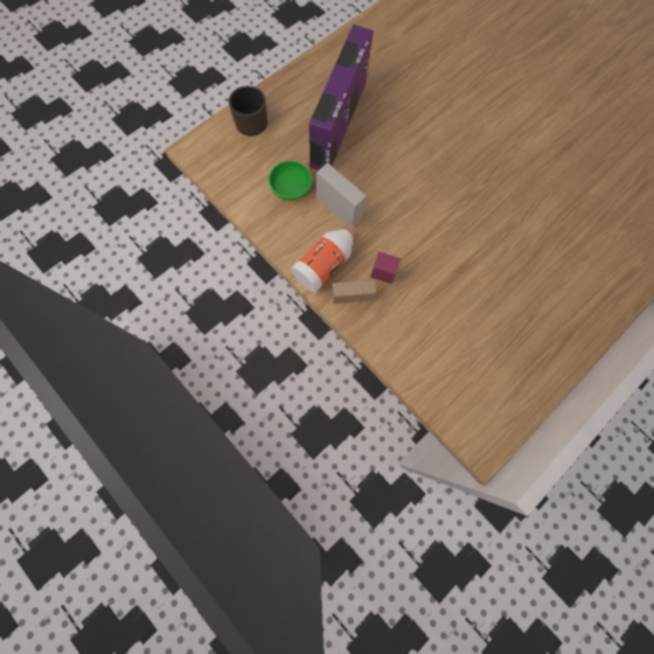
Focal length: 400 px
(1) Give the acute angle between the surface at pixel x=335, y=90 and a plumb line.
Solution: 90 deg
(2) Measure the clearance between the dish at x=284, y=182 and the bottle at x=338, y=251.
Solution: 0.090 metres
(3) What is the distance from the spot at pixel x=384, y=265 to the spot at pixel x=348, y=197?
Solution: 0.127 metres
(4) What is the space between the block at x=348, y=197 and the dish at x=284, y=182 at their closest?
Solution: 0.013 metres
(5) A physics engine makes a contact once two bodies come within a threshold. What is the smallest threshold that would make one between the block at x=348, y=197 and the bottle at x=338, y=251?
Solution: 0.015 metres
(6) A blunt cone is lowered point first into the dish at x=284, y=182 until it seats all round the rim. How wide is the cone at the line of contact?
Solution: 0.072 metres
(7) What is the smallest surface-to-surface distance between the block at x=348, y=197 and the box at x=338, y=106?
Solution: 0.031 metres
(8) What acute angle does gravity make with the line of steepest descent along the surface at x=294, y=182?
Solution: 90 deg
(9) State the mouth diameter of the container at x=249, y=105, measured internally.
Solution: 0.060 metres
